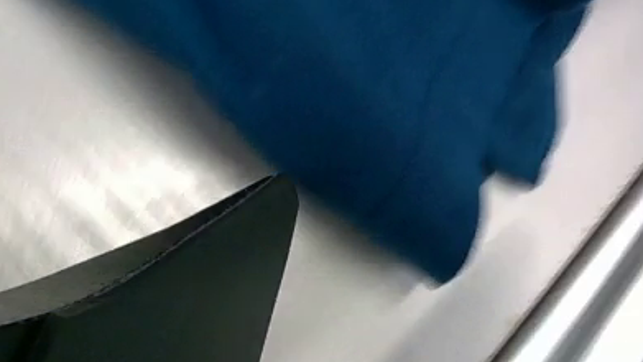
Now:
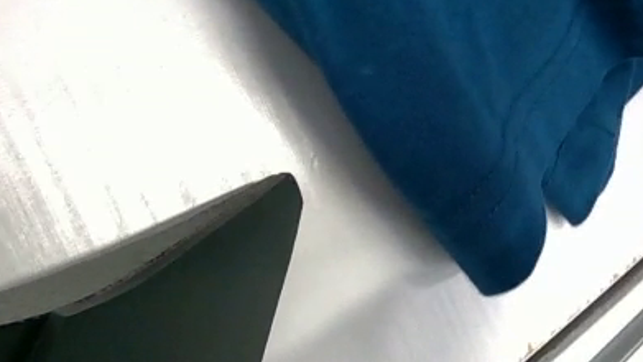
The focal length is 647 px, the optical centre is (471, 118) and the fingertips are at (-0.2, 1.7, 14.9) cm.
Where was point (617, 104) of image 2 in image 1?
[550, 60]
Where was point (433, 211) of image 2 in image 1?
[359, 213]
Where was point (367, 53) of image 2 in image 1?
[254, 73]
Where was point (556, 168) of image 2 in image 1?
[498, 139]
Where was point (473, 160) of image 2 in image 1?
[393, 152]
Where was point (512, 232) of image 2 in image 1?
[444, 220]
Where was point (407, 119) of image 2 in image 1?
[313, 127]
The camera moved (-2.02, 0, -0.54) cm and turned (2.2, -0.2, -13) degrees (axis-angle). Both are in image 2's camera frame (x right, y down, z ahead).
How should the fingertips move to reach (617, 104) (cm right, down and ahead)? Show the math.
In image 1: (550, 60)
Lens distortion: small
Without the rotation = (550, 60) rotated by (-2.2, 0.2, 13) degrees = (560, 104)
Disparity in x = 560 - 617 = -57 px
Pixels from centre = 560 - 471 = 89 px
Depth = (focal length * move right - pixels from centre * move ahead) / disparity = (647 * (-2.02) - 89 * (-0.54)) / (-57) = (-1306.94 - (-48.06)) / (-57) = -1258.88 / (-57) = 22.1 cm
Right of the camera = (x - centre x) * depth / focal length = (617 - 471) * 22.1 / 647 = 5.0 cm
Down from the camera = (y - centre y) * depth / focal length = (104 - 118) * 22.1 / 647 = -0.5 cm
Offset = (right, down, depth) - fingertips = (5.0, -0.5, 22.1) - (-0.2, 1.7, 14.9) = (5.2, -2.2, 7.2) cm
Between the fingers? no
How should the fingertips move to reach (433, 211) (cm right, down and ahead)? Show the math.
In image 1: (359, 213)
Lens distortion: small
Without the rotation = (359, 213) rotated by (-2.2, 0.2, 13) degrees = (339, 211)
Disparity in x = 339 - 433 = -94 px
Pixels from centre = 339 - 471 = -132 px
Depth = (focal length * move right - pixels from centre * move ahead) / disparity = (647 * (-2.02) - (-132) * (-0.54)) / (-94) = (-1306.94 - 71.28) / (-94) = -1378.22 / (-94) = 14.7 cm
Right of the camera = (x - centre x) * depth / focal length = (433 - 471) * 14.7 / 647 = -0.9 cm
Down from the camera = (y - centre y) * depth / focal length = (211 - 118) * 14.7 / 647 = 2.1 cm
Offset = (right, down, depth) - fingertips = (-0.9, 2.1, 14.7) - (-0.2, 1.7, 14.9) = (-0.7, 0.4, -0.2) cm
Between the fingers? yes
